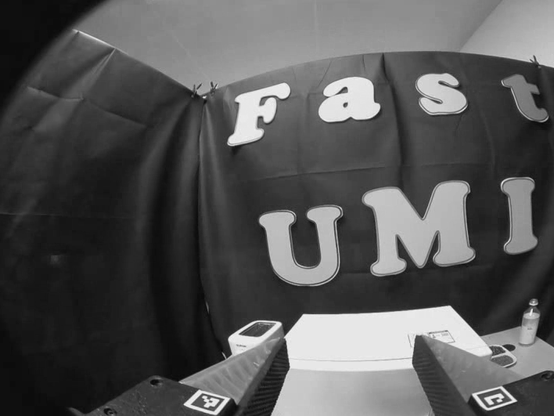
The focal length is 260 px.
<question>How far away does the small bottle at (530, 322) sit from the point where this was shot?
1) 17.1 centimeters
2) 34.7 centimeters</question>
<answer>2</answer>
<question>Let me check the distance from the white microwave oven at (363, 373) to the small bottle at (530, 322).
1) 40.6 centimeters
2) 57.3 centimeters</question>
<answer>2</answer>
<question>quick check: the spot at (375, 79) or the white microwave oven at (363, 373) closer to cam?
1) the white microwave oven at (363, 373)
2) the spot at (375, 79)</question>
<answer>1</answer>
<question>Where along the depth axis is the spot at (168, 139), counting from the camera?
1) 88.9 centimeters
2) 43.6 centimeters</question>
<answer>1</answer>
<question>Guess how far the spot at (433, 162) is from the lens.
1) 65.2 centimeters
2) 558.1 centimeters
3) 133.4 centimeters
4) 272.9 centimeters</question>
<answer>1</answer>
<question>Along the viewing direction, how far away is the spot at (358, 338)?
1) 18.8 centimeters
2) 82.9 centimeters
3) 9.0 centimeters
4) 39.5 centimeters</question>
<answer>4</answer>
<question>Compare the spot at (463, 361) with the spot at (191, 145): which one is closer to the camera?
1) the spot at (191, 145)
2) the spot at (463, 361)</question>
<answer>2</answer>
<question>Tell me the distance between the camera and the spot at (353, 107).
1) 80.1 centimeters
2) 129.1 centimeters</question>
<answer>1</answer>
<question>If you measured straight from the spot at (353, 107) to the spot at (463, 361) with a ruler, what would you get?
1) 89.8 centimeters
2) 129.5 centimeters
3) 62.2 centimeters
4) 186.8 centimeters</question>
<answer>1</answer>
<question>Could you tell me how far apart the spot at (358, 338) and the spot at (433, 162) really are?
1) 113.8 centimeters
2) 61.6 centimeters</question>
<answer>2</answer>
